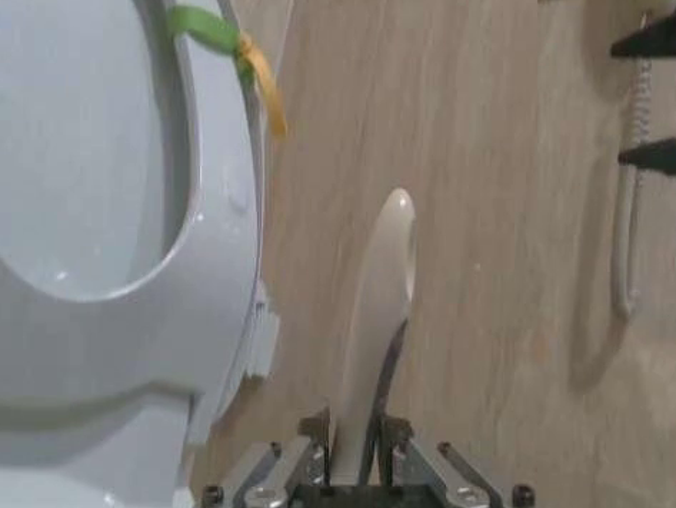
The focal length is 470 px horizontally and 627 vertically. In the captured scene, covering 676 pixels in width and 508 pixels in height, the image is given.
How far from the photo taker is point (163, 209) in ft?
1.55

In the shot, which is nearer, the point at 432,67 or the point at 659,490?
the point at 659,490

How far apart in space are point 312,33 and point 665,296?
77.3 centimetres

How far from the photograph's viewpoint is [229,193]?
1.560ft

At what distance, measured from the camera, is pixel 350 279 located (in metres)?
0.83

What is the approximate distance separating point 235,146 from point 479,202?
1.297 feet

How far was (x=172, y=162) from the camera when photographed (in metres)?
0.48

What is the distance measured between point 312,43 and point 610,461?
0.81 m

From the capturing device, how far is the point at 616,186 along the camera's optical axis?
0.62 m

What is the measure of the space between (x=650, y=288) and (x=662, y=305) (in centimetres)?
2.0

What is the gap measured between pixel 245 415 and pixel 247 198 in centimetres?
46.4

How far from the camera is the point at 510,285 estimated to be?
66.2 cm

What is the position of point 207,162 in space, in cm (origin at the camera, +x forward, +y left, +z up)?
(46.5, 13.1, 6.8)

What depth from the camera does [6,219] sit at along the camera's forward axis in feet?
1.18

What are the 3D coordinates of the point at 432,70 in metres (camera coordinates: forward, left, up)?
(0.834, -0.166, 0.243)

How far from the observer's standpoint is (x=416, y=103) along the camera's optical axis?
0.83 metres

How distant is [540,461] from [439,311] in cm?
21.2

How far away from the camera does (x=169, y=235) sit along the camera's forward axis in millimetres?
472

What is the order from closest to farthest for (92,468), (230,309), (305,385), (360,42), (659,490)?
(92,468) → (230,309) → (659,490) → (305,385) → (360,42)

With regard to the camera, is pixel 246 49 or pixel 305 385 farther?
pixel 305 385

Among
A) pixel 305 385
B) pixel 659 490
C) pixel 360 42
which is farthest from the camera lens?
pixel 360 42

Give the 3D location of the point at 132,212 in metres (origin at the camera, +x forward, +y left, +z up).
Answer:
(0.456, 0.203, 0.030)
